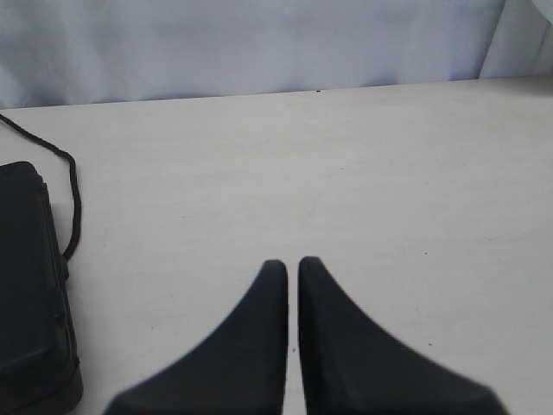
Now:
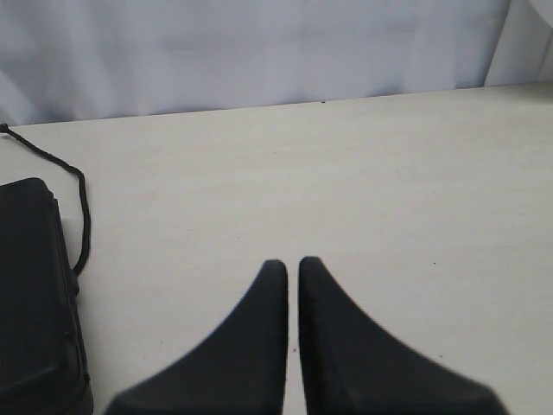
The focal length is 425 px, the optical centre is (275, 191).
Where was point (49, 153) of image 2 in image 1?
[39, 137]
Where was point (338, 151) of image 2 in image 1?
[332, 141]
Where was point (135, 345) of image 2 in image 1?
[125, 330]
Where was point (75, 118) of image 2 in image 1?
[65, 102]
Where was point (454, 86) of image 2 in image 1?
[449, 78]
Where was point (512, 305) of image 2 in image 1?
[503, 295]
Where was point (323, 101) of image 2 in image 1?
[318, 90]
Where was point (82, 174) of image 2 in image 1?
[73, 159]
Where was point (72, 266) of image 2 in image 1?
[61, 252]
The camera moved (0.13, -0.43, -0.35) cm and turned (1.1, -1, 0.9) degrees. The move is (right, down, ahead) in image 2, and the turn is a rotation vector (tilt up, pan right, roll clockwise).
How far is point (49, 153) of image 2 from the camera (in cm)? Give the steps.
Same point in image 1: (39, 137)
Lens distortion: small
With the camera's turn undone = (39, 137) rotated by (-1.1, 1, -0.9) degrees = (48, 149)
Disparity in y = 149 − 153 = -4 px, too small to triangulate
Depth ≈ 60.4 cm
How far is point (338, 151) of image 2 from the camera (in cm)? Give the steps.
Same point in image 1: (332, 141)
Lens distortion: small
With the camera's turn undone = (332, 141) rotated by (-1.1, 1, -0.9) degrees = (339, 148)
Disparity in y = 148 − 151 = -3 px, too small to triangulate
Depth ≈ 58.4 cm
